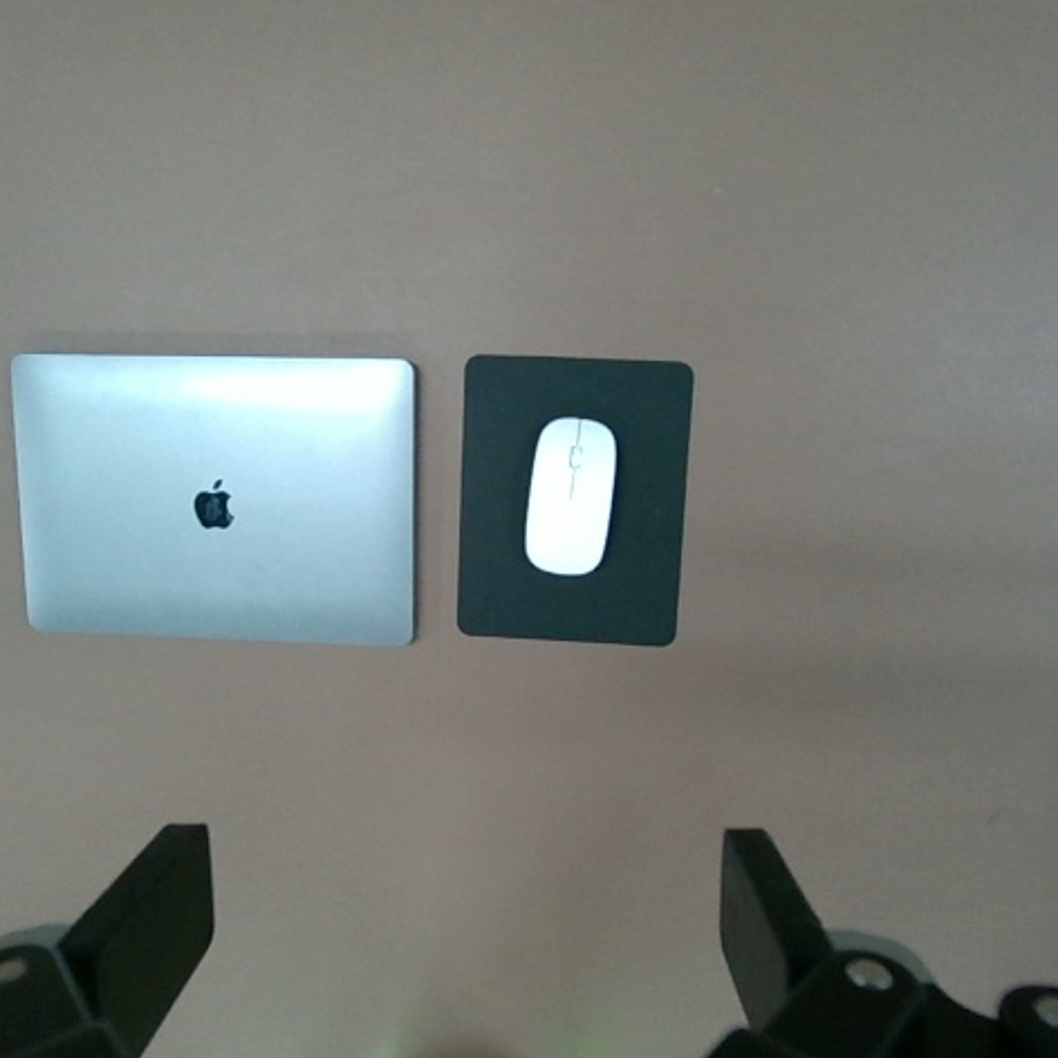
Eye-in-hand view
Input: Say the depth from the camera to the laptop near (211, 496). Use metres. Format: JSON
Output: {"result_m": 0.650}
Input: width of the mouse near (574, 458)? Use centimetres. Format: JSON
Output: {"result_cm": 6.1}
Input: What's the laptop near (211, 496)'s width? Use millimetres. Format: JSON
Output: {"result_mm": 212}
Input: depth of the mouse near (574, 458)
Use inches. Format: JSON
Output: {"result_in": 24.3}
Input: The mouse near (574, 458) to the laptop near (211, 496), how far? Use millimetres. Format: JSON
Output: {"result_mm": 273}
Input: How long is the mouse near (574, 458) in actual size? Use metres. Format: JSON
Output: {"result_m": 0.114}
